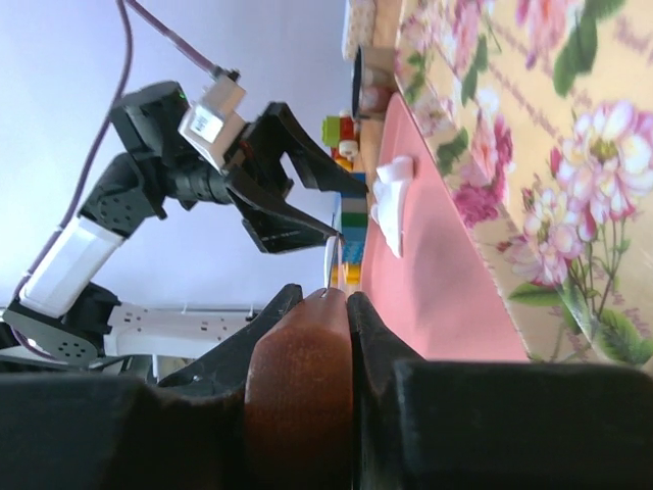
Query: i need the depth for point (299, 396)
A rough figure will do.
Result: 7 cm
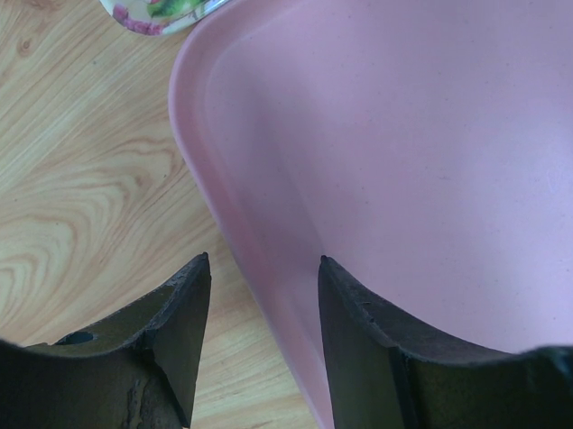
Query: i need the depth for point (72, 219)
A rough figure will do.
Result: 17 cm
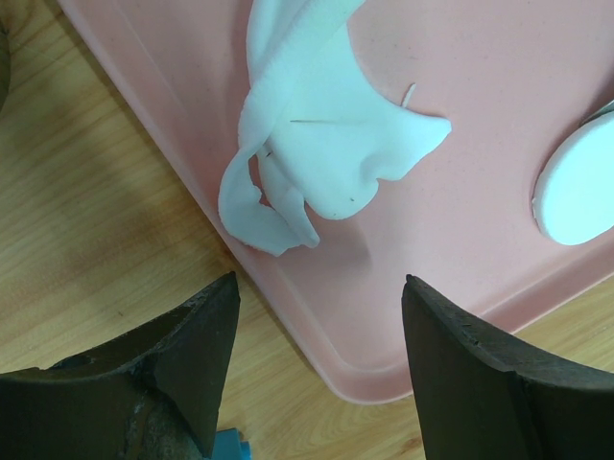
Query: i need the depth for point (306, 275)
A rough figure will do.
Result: 16 cm
